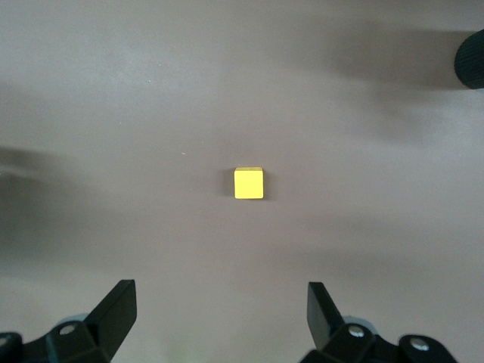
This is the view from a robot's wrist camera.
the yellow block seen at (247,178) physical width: 4.9cm
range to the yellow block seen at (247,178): 51.2cm
